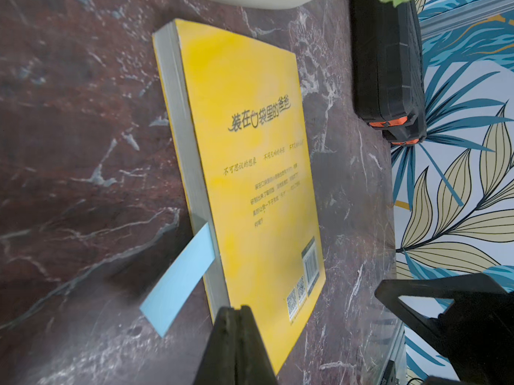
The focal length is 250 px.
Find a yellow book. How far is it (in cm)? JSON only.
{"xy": [230, 78], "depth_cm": 14.8}
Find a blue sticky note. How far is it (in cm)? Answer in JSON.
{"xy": [160, 307], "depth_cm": 11.3}
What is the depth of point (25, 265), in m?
0.088
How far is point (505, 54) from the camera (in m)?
0.591
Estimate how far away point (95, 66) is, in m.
0.109
